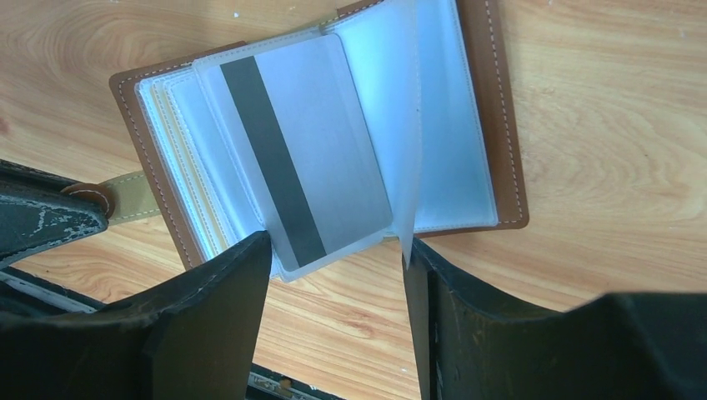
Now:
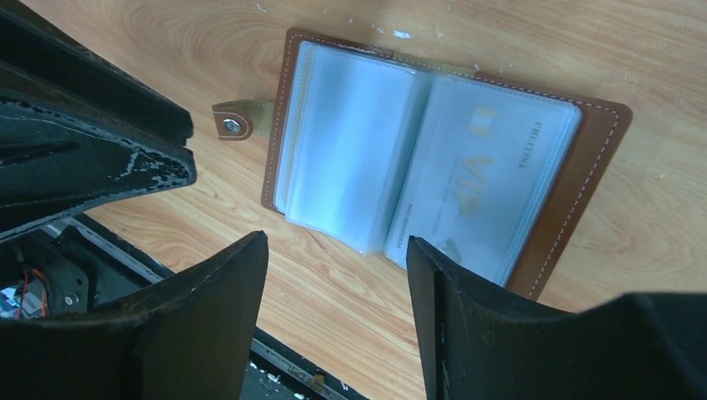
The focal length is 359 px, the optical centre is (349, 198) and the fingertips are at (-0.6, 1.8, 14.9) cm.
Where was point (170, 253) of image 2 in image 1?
[100, 286]
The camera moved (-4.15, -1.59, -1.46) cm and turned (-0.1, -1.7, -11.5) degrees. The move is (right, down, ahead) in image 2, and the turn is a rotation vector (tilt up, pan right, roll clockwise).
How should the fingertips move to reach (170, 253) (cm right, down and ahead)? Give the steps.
Match in image 1: (100, 286)
Lens distortion: small
With the camera's turn undone = (100, 286) rotated by (0.1, 1.7, 11.5) degrees = (103, 234)
Parallax in x = 103 - 170 = -67 px
Pixels from centre = 103 - 349 = -246 px
Depth = (focal length × move right - pixels from centre × move ahead) / parallax = (359 × (-4.15) - (-246) × (-1.46)) / (-67) = (-1489.85 - 359.16) / (-67) = -1849.01 / (-67) = 27.6 cm
Right of the camera ≈ -13.9 cm
Down from the camera ≈ 4.3 cm
Offset = (right, down, depth) - fingertips = (-13.9, 4.3, 27.6) - (-0.6, 1.8, 14.9) = (-13.3, 2.5, 12.7) cm
Would closing now pinch that exact spot? no
